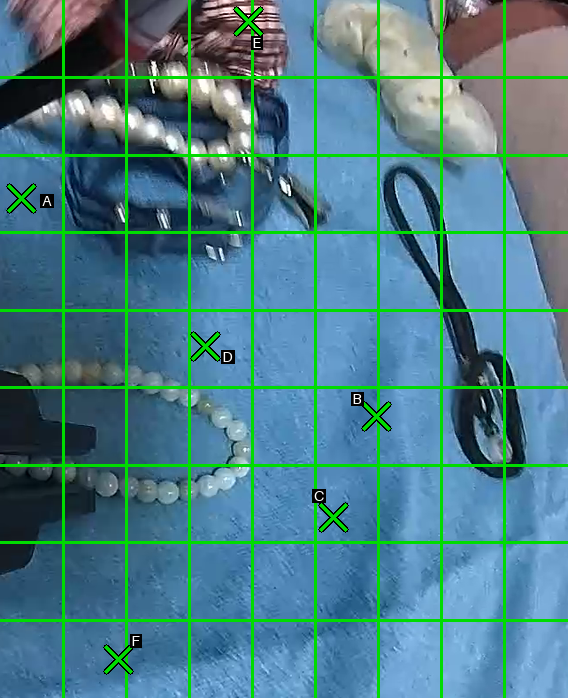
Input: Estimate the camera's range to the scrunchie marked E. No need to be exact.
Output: 17 centimetres.
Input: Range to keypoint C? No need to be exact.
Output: 15 centimetres.
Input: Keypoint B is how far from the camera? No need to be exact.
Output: 18 centimetres.
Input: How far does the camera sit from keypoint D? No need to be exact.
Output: 15 centimetres.
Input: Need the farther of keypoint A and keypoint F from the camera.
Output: Keypoint A.
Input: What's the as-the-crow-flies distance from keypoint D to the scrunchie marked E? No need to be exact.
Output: 12 centimetres.
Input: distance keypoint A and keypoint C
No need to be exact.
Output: 13 centimetres.
